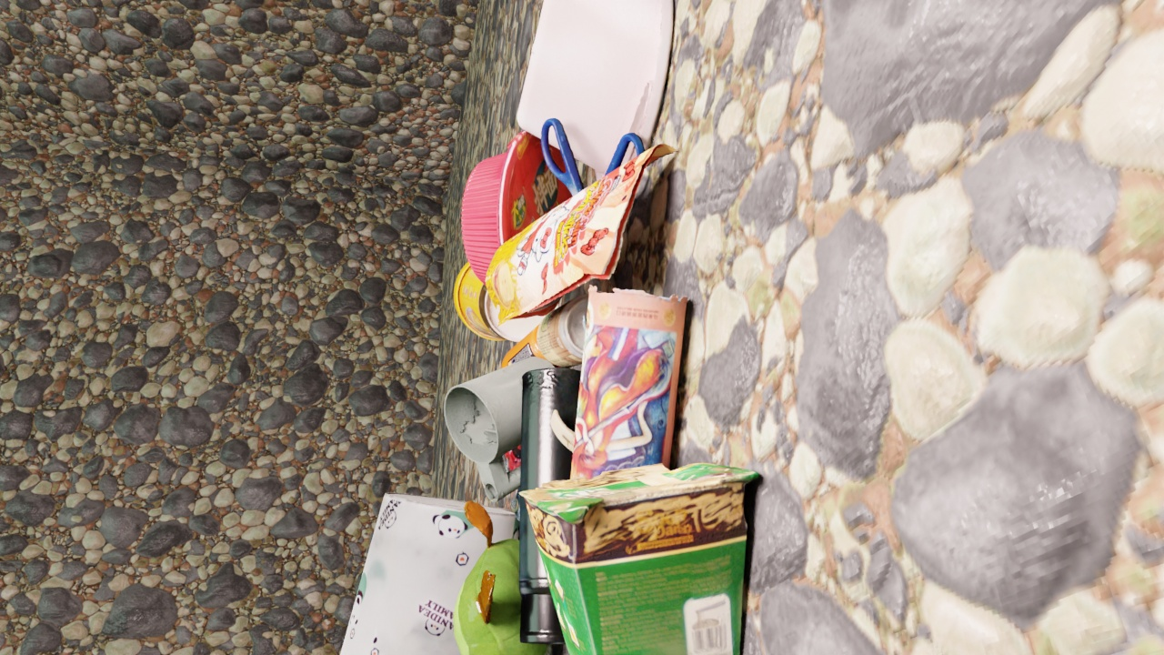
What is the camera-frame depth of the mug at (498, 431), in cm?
85.9
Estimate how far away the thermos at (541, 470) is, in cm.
77.9
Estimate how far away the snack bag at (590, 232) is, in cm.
67.9
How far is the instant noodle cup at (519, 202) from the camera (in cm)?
86.4
